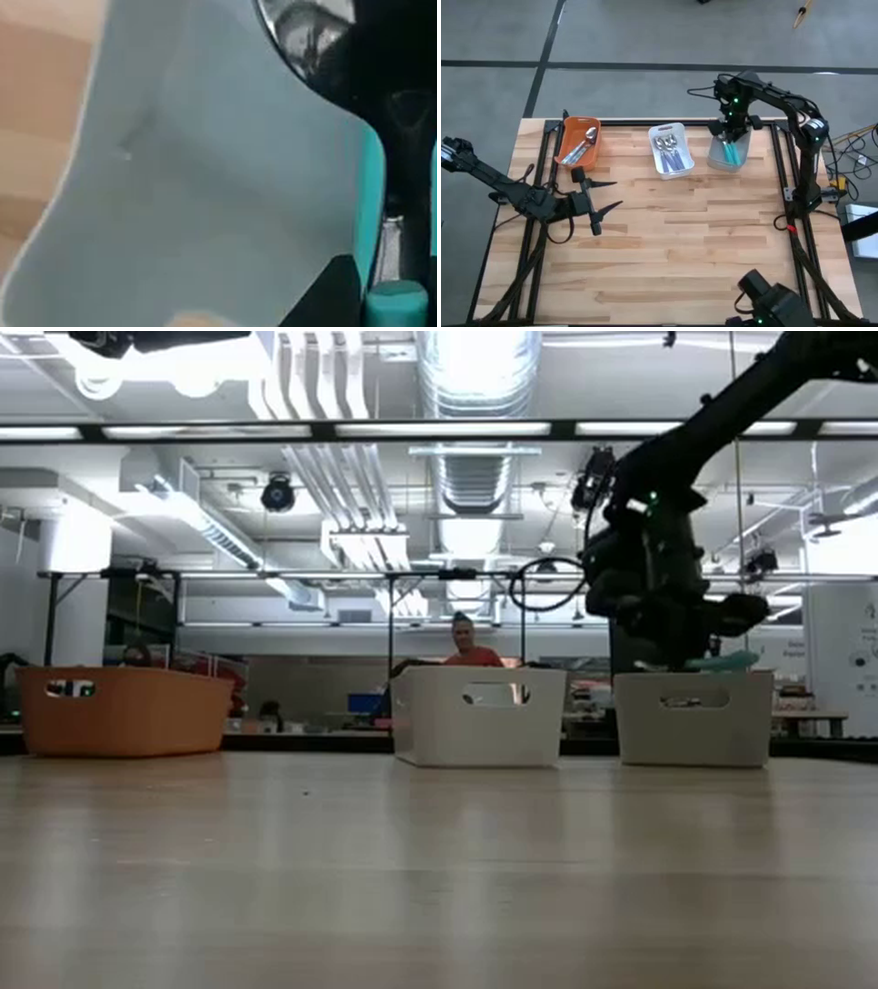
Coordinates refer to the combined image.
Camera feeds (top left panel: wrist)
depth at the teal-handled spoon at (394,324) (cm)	8.4
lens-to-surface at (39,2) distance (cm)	19.3
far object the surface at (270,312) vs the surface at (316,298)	surface at (270,312)
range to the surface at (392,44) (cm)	9.9
